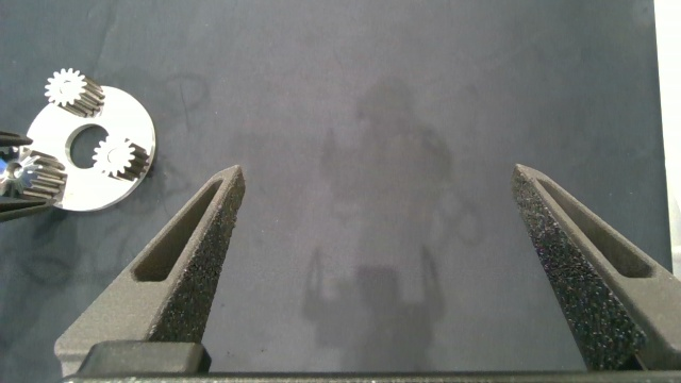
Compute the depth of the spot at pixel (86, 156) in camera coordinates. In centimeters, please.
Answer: Close to 36.9 cm.
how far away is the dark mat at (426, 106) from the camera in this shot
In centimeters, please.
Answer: Looks like 36.8 cm.
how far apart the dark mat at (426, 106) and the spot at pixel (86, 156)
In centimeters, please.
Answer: Approximately 36.8 cm.
